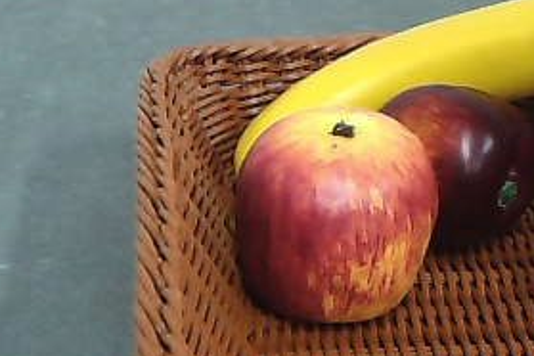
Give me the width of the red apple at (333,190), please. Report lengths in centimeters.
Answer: 6.7 cm.
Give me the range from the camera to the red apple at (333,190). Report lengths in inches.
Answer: 10.9 in.
